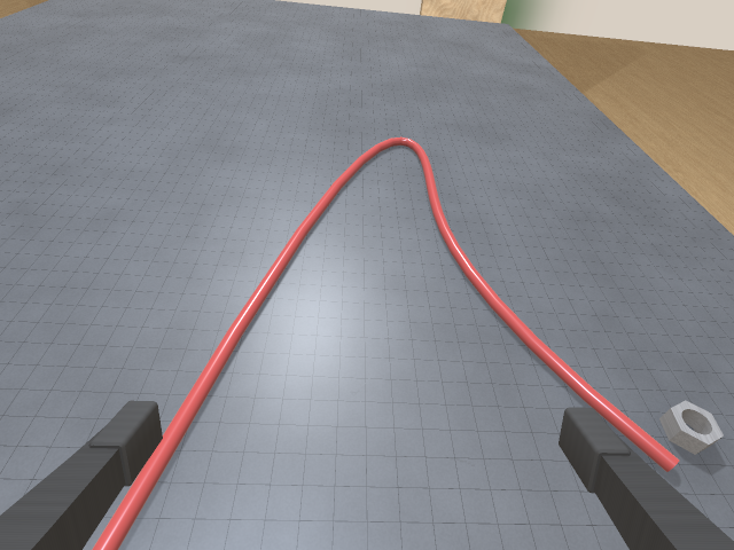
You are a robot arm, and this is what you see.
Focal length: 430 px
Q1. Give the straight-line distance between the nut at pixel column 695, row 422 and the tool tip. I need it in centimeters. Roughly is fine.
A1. That's about 15 centimeters.

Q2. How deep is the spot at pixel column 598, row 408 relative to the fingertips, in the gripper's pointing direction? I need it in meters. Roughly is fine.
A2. That'd be 0.05 meters.

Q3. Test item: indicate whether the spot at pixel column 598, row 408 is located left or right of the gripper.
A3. Right, no doubt.

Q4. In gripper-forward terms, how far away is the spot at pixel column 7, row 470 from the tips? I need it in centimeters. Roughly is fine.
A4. It's 2 centimeters.

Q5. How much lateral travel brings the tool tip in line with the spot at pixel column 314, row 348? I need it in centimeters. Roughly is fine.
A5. Roughly 2 centimeters to the left.

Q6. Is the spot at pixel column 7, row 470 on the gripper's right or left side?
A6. It's left for the spot at pixel column 7, row 470.

